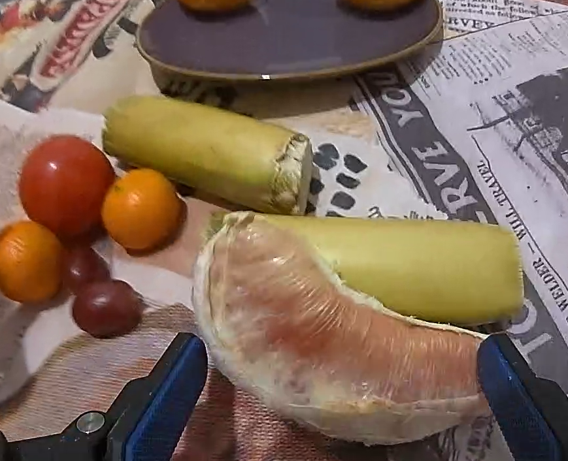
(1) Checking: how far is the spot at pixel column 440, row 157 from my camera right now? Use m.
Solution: about 0.171m
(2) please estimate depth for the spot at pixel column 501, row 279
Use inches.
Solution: about 4.5in
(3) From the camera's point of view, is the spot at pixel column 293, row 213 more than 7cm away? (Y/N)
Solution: Y
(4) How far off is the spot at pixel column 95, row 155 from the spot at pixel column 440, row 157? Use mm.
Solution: about 157mm
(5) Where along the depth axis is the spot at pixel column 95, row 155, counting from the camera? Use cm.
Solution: about 16.9cm
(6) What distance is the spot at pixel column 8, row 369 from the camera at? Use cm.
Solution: about 13.7cm
